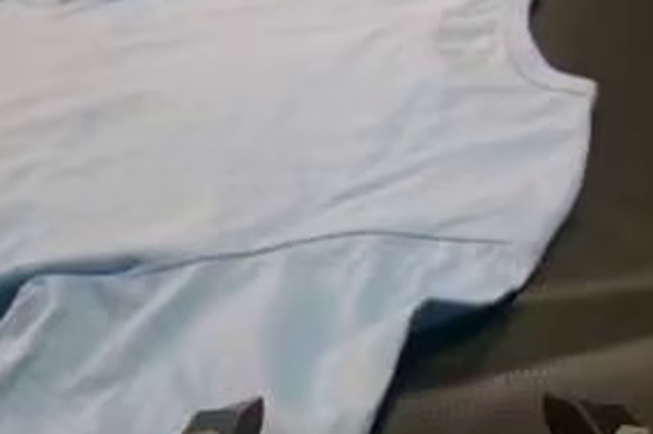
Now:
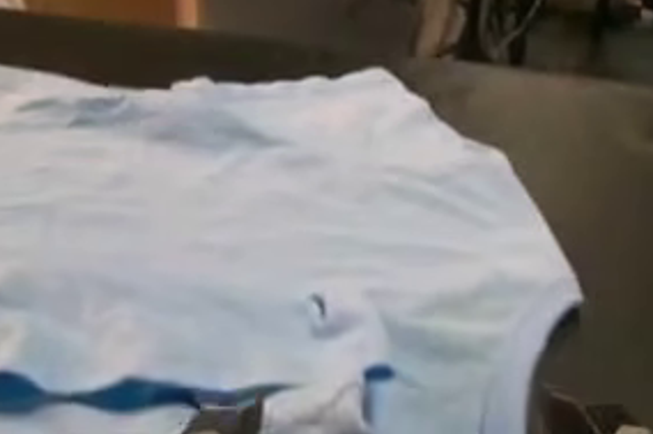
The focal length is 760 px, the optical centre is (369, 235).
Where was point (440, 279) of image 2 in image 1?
[412, 71]
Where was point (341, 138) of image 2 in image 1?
out of view
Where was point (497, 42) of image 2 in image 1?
out of view
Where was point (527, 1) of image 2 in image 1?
out of view
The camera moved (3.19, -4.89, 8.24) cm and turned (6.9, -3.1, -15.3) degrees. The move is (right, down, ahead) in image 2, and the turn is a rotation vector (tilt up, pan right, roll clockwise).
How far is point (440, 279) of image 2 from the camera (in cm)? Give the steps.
In image 1: (412, 71)
Lens distortion: small
Without the rotation = (412, 71) rotated by (-6.9, 3.1, 15.3) degrees = (481, 185)
Disparity in y = 185 - 279 = -94 px
Pixels from centre = 185 - 235 = -50 px
Depth = (focal length × move down - pixels from centre × move ahead) / disparity = (760 × (-4.89) - (-50) × 8.24) / (-94) = (-3716.4 - (-412)) / (-94) = -3304.4 / (-94) = 35.2 cm
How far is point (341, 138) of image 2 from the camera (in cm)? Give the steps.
In image 1: out of view, so can't triangulate
Depth ≈ 46.8 cm
